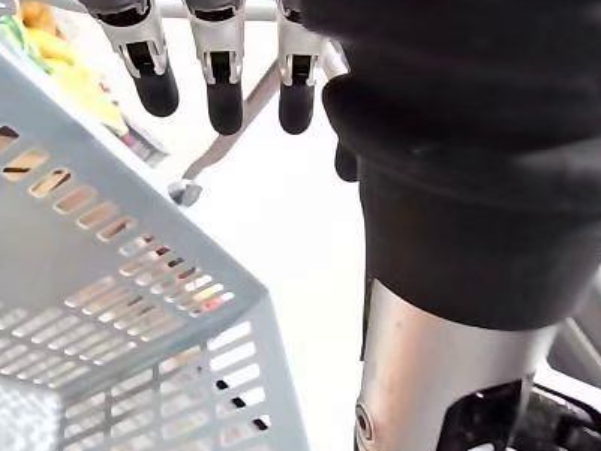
what is distance of the spot at column 442, row 128 to the camera
Round it.
Answer:
The spot at column 442, row 128 sits about 6cm away.
Please tell me the depth of the spot at column 456, row 99 as seen from the camera. Round it.
Answer:
It's 6cm away.
Is the spot at column 200, row 432 farther from the camera than the spot at column 23, row 312?
Answer:
yes
I'd like the distance from the camera to the spot at column 186, row 370. Round it.
Answer:
31cm from the camera.
What's the camera depth reading for the spot at column 427, row 138? Round it.
Answer:
Depth: 6cm.
